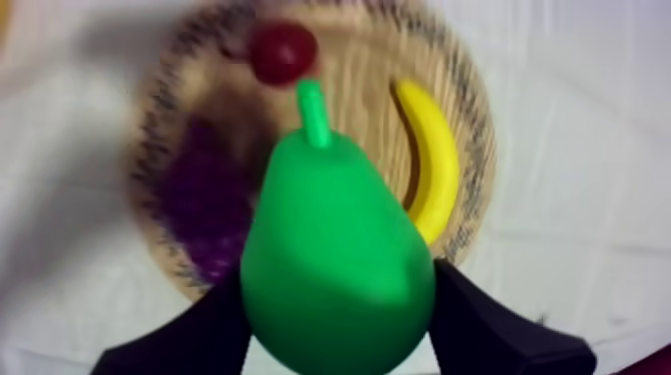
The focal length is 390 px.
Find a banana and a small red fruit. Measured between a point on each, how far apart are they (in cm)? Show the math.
Banana: pixel (429, 212), depth ≈ 31.6 cm
Small red fruit: pixel (283, 43), depth ≈ 25.5 cm
Gap in the image plane ≈ 16.8 cm
Depth gap = 31.6 - 25.5 = 6.1 cm
Total distance = √(gap in the image plane² + depth gap²) = √(16.8² + 6.1²) = 17.9 cm
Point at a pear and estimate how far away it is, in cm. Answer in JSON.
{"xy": [366, 329], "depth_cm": 9.8}
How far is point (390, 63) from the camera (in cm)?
32.1
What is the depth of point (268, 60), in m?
0.26
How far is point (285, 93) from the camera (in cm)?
30.5
